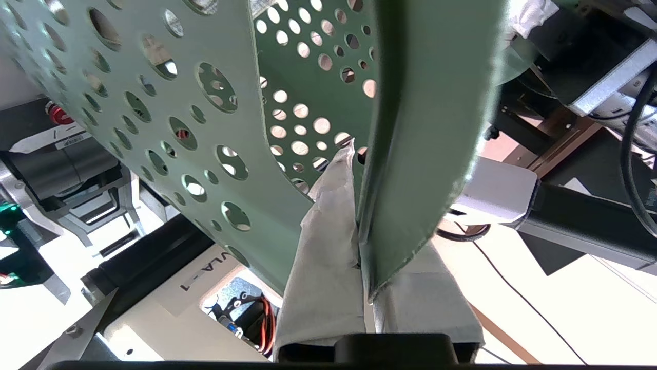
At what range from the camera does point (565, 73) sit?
0.25 metres

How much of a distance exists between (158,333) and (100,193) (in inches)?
13.78

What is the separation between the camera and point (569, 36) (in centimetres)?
25.2

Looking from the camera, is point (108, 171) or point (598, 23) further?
point (108, 171)

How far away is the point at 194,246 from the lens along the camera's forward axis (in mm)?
371

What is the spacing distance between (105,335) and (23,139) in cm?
23.2

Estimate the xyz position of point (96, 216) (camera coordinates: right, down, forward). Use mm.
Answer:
(-383, 48, 547)

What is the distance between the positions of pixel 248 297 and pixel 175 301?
0.11 m

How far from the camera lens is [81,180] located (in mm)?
478

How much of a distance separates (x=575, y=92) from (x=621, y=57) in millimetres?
32

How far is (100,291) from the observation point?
328mm

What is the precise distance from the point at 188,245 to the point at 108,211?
29.4 centimetres

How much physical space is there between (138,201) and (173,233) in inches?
11.61

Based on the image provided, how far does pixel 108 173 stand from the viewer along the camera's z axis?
531 millimetres

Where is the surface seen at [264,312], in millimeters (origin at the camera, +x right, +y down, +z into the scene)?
(-81, 159, 424)

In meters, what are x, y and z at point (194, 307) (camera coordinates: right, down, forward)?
(-0.126, 0.114, 0.314)

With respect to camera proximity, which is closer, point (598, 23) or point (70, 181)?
point (598, 23)

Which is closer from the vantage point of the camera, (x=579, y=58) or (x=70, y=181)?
(x=579, y=58)

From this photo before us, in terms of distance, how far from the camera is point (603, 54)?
237 millimetres

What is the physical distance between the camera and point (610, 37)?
0.771 ft

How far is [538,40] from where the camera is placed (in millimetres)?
269
